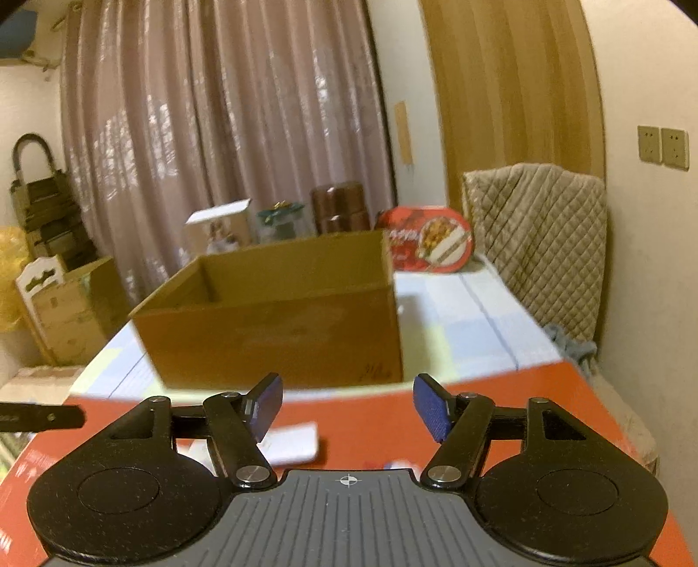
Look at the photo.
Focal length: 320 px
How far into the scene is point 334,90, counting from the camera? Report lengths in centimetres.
Approximately 126.4 cm.
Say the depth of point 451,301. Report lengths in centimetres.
Approximately 53.2 cm.
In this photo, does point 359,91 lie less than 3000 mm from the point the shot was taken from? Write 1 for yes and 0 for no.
1
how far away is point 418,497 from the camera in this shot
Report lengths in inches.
Approximately 2.0 in.
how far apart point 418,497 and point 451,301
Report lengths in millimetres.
Approximately 509 mm.
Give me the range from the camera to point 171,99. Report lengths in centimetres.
Approximately 124.0 cm.
